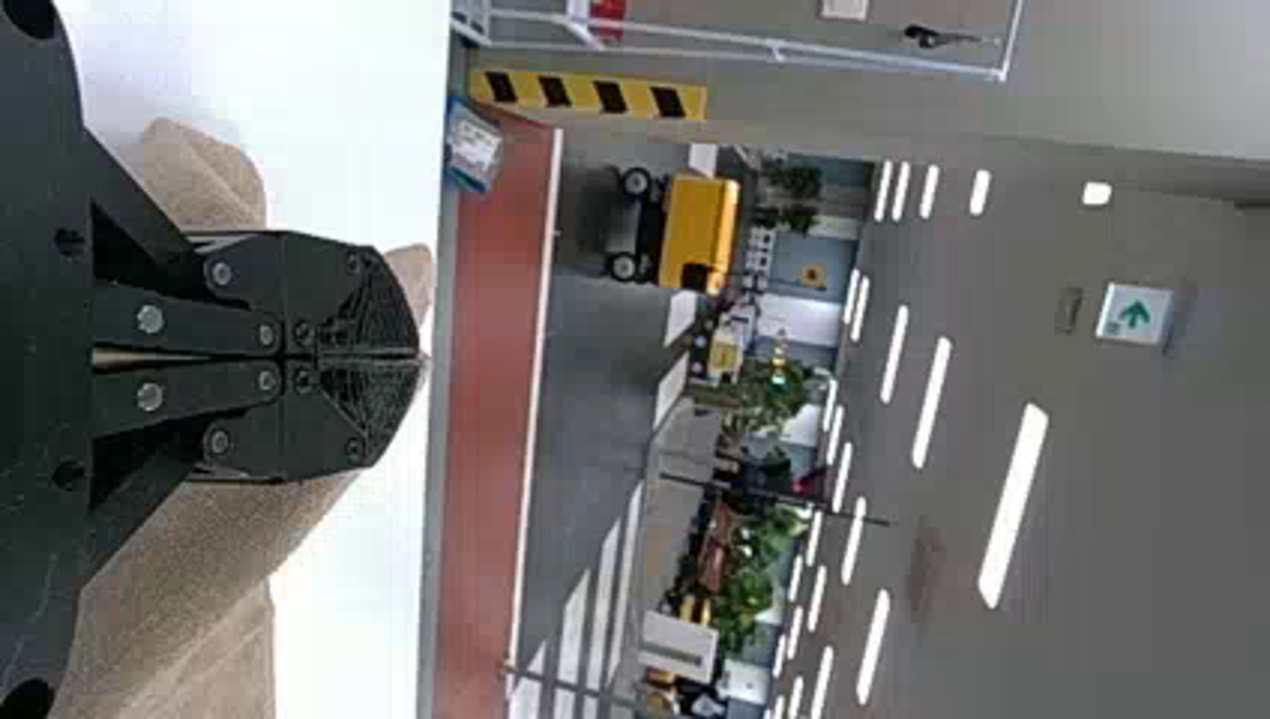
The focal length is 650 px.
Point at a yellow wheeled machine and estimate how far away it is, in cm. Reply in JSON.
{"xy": [681, 259], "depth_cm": 413.1}
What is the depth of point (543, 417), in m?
3.456
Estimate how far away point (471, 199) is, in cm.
231.1
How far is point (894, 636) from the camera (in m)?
6.042
